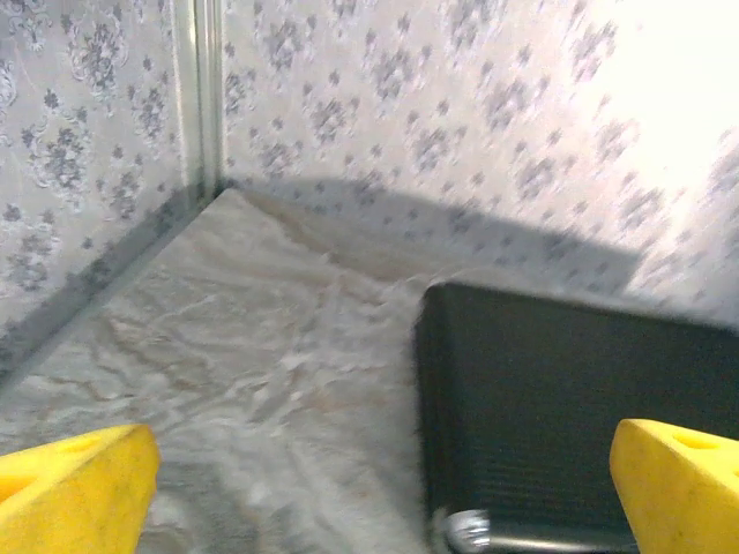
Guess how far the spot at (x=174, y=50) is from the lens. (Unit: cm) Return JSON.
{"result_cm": 44.6}
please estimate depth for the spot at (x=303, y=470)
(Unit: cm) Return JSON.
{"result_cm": 29.8}
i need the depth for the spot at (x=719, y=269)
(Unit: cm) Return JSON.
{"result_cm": 49.7}
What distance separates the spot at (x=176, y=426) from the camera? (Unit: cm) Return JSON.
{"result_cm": 30.3}
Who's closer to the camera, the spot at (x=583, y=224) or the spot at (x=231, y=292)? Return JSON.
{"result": "spot at (x=231, y=292)"}
